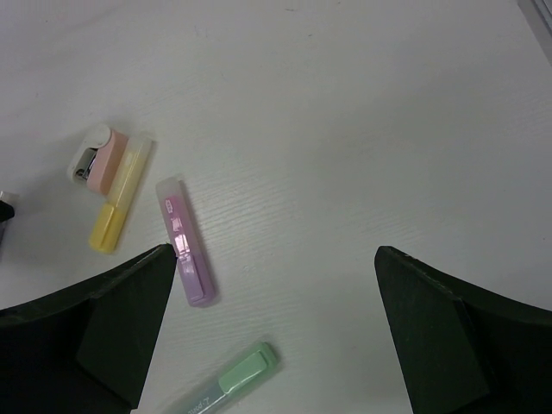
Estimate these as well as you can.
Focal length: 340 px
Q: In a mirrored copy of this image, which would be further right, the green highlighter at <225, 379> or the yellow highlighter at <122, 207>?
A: the yellow highlighter
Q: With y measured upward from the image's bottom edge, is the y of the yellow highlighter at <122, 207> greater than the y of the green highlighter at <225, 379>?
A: yes
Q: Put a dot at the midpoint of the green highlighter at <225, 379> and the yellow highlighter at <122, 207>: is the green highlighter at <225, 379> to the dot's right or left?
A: right
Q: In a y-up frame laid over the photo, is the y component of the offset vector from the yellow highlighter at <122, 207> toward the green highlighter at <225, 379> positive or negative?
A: negative
